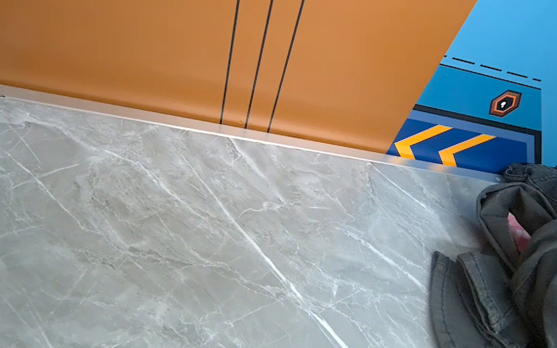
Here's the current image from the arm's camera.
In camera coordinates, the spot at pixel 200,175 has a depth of 17.6 inches.
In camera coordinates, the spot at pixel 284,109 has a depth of 20.8 inches.
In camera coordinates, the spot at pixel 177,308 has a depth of 13.4 inches.
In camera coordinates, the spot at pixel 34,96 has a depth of 18.6 inches.
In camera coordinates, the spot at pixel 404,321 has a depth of 15.2 inches.
